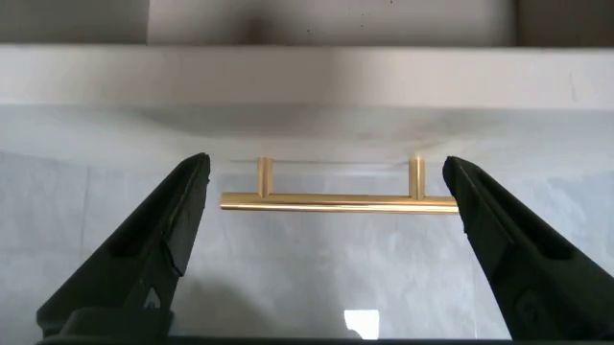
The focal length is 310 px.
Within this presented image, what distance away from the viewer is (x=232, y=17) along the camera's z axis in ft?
1.000
